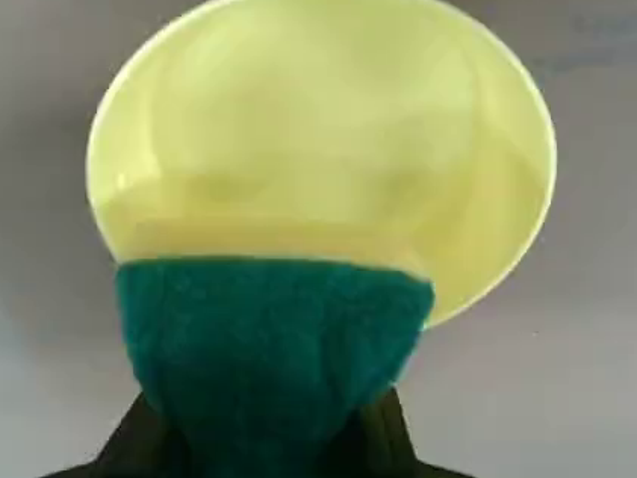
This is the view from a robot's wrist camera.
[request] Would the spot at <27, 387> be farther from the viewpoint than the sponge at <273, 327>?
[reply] Yep
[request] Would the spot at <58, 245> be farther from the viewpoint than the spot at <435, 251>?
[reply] Yep
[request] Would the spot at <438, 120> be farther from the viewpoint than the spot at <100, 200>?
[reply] Yep
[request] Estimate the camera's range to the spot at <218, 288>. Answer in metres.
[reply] 0.117 metres
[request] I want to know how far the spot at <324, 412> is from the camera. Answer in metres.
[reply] 0.122 metres
